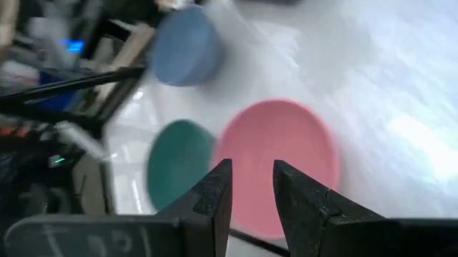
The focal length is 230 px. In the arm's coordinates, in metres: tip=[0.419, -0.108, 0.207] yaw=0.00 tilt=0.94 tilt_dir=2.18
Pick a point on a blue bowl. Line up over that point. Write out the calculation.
Blue bowl: at (188, 49)
Spot straight below the gripper: (353, 196)
Error right in the picture ≈ -0.239 m
Error up in the picture ≈ 0.292 m
Picture right, in the arm's axes = (cos(yaw), sin(yaw)) = (cos(0.00), sin(0.00)) = (1.000, 0.000)
Picture up, in the arm's axes = (-sin(yaw), cos(yaw)) = (0.000, 1.000)
Move = error right · picture right + error up · picture up = -0.239 · (1.000, 0.000) + 0.292 · (0.000, 1.000) = (-0.239, 0.292) m
Goal = tip + move = (0.419, -0.108) + (-0.239, 0.292) = (0.180, 0.184) m
Distance to move = √((-0.239)² + 0.292²) = 0.377 m
Lined up already (within 0.02 m)? 0.377 ≥ 0.02, so no
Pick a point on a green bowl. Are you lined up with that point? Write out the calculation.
Green bowl: at (180, 153)
Spot straight below the gripper: (353, 196)
Error right in the picture ≈ -0.252 m
Error up in the picture ≈ 0.082 m
Picture right, in the arm's axes = (cos(yaw), sin(yaw)) = (cos(0.00), sin(0.00)) = (1.000, 0.000)
Picture up, in the arm's axes = (-sin(yaw), cos(yaw)) = (0.000, 1.000)
Move = error right · picture right + error up · picture up = -0.252 · (1.000, 0.000) + 0.082 · (0.000, 1.000) = (-0.252, 0.082) m
Goal = tip + move = (0.419, -0.108) + (-0.252, 0.082) = (0.167, -0.026) m
Distance to move = √((-0.252)² + 0.082²) = 0.265 m
Lined up (within 0.02 m)? 0.265 ≥ 0.02, so no
